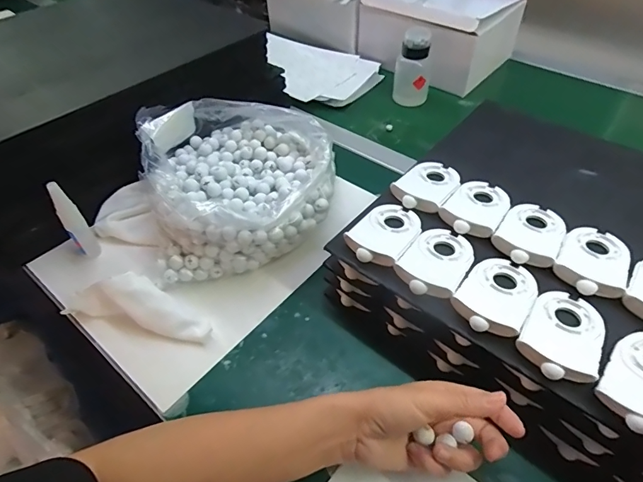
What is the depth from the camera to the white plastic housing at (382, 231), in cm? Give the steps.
Edge pixels: (357, 258), (413, 211)
Actual span across the line of sight ≈ 7.4 cm
Apparent span = √((413 - 357)² + (258 - 211)²) = 73 px
Focal length ≈ 430 px
Distance from the camera = focal length · actual span / apparent span = 430 · 7.4 / 73 = 43.6 cm
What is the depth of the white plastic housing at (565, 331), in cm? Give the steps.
Edge pixels: (557, 291), (557, 380)
Actual span across the line of sight ≈ 7.4 cm
Apparent span = 380 - 291 = 89 px
Distance from the camera = focal length · actual span / apparent span = 430 · 7.4 / 89 = 35.8 cm
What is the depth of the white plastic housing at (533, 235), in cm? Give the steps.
Edge pixels: (504, 217), (558, 252)
Actual span across the line of sight ≈ 6.5 cm
Apparent span = √((558 - 504)² + (252 - 217)²) = 64 px
Distance from the camera = focal length · actual span / apparent span = 430 · 6.5 / 64 = 43.7 cm
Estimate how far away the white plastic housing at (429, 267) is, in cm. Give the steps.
Edge pixels: (463, 236), (412, 293)
Actual span across the line of sight ≈ 7.3 cm
Apparent span = √((463 - 412)² + (293 - 236)²) = 76 px
Distance from the camera = focal length · actual span / apparent span = 430 · 7.3 / 76 = 41.3 cm
